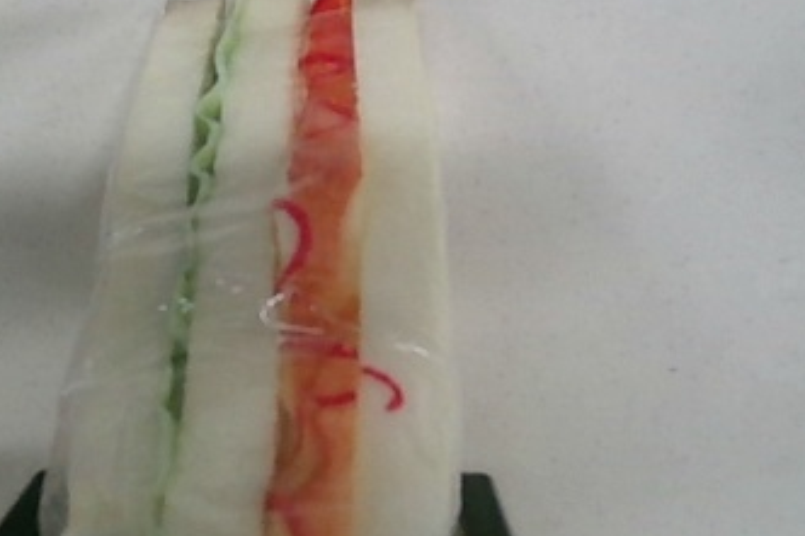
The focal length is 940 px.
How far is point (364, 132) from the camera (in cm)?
14.9
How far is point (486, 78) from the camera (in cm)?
18.2
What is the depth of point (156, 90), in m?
0.165
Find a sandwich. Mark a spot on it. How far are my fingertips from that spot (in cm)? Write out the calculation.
Where the fingertips would meet: pixel (268, 508), depth ≈ 16.3 cm
Sandwich: pixel (258, 435), depth ≈ 11.9 cm
Forward = object depth − fingertip depth = 11.9 − 16.3 = -4.4 cm
Right of the fingertips ≈ 0.2 cm
Down from the fingertips ≈ -2.3 cm
Total distance = √(forward² + right² + down²) = √((-4.4)² + 0.2² + (-2.3)²) = 5.0 cm
